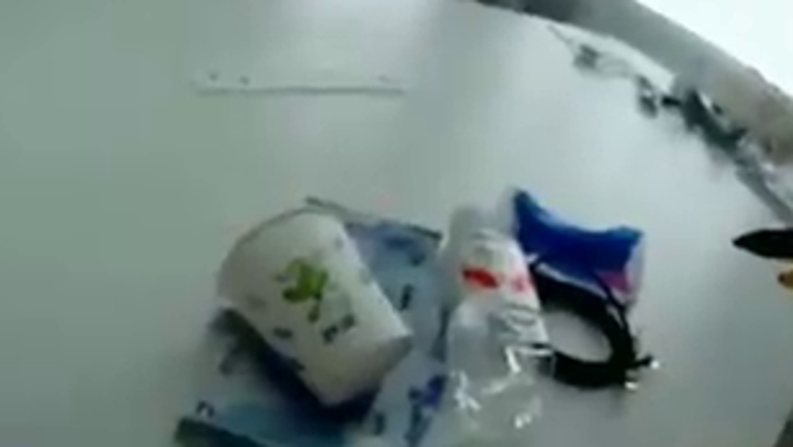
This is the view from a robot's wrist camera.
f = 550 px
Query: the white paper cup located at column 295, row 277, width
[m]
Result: 0.058 meters
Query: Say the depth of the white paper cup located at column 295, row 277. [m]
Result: 0.250 meters
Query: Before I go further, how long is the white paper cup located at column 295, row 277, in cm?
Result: 9.1 centimeters
